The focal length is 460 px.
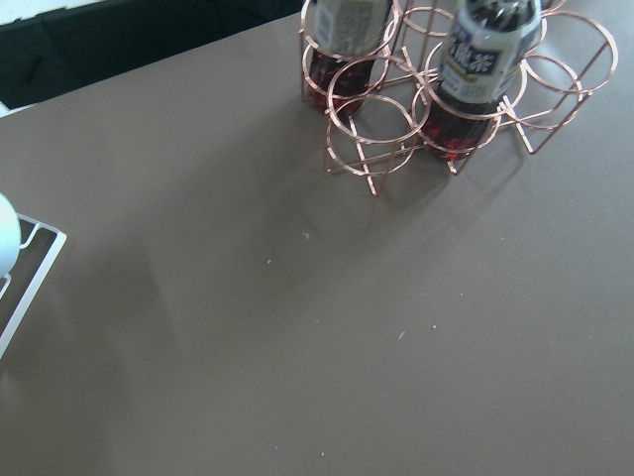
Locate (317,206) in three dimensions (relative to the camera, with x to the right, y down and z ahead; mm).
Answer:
(0, -34, 467)

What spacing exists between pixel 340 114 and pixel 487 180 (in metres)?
0.170

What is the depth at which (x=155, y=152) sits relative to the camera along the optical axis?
48.3cm

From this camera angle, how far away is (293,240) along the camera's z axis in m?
0.456

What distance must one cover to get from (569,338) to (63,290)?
1.562ft

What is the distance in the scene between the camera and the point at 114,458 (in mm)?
389

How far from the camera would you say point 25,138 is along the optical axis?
485mm

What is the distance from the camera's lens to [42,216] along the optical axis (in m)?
0.457

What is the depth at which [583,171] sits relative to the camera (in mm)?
487

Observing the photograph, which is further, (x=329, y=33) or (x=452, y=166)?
(x=452, y=166)

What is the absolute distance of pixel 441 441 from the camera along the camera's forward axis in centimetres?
39.9

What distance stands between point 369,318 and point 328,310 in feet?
0.127

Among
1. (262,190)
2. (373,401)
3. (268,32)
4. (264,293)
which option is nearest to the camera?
(373,401)

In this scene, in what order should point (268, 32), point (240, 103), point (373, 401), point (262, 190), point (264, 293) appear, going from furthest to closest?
point (268, 32) > point (240, 103) > point (262, 190) > point (264, 293) > point (373, 401)

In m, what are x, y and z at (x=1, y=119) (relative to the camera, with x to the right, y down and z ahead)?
(-0.340, -0.130, 0.493)

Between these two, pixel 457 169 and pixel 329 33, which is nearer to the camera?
pixel 329 33

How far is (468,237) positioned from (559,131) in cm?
16.8

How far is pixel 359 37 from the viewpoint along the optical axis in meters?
0.415

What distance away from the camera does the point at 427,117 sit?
442 millimetres

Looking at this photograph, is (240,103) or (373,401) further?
(240,103)

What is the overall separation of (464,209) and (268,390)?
26.0 cm

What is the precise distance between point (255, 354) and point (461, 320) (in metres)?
0.194

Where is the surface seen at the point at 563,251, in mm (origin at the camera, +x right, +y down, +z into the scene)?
(244, 11, 458)
